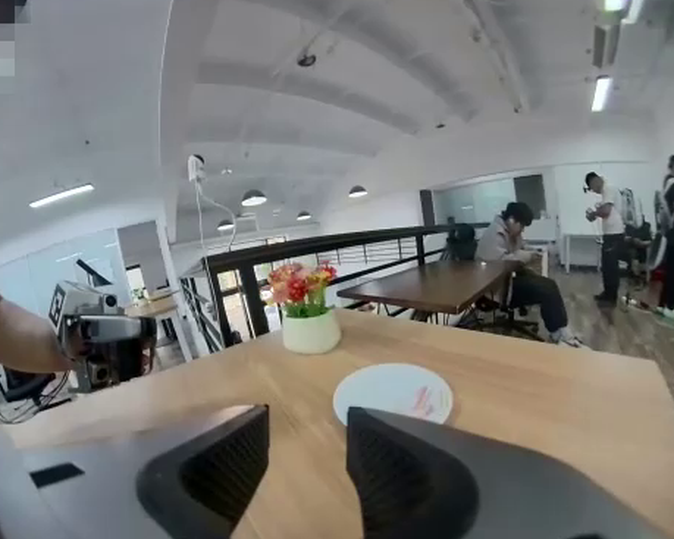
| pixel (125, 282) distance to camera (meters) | 3.56 |
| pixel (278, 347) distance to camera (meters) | 0.49 |
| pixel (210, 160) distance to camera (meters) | 4.46 |
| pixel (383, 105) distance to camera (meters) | 4.33 |
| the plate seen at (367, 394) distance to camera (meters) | 0.28 |
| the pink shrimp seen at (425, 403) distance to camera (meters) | 0.25 |
